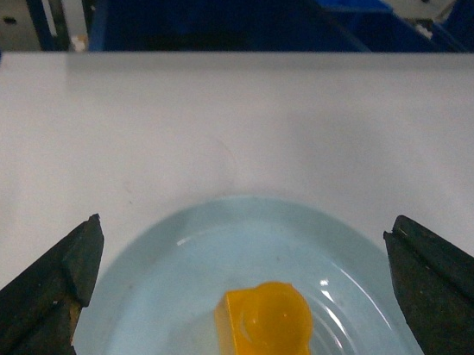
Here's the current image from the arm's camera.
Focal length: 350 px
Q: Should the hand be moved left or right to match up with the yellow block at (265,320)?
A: Right
